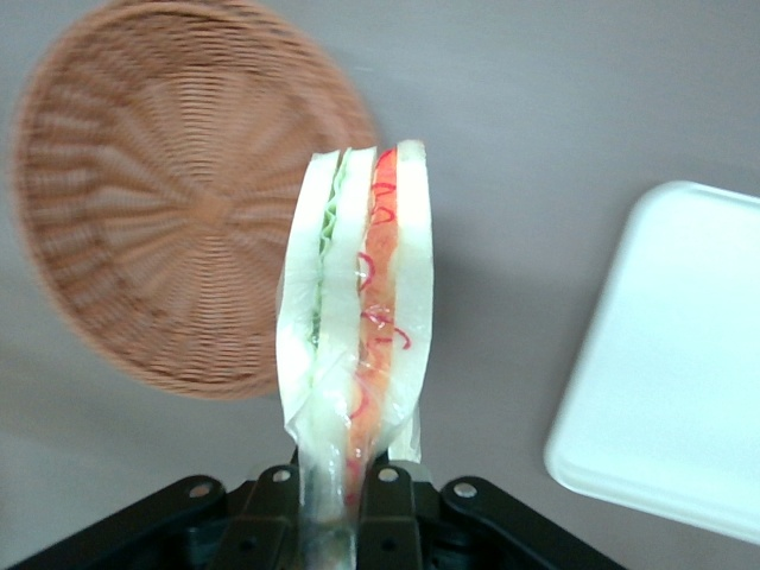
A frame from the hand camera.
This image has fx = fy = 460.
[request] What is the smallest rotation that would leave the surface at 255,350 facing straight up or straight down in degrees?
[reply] 54 deg
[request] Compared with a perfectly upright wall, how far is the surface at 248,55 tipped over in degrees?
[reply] 33 deg
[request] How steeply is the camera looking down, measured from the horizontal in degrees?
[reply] 75 deg
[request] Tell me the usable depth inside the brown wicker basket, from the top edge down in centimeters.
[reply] 4.8 cm
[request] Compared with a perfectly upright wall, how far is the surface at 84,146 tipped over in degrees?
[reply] 39 deg
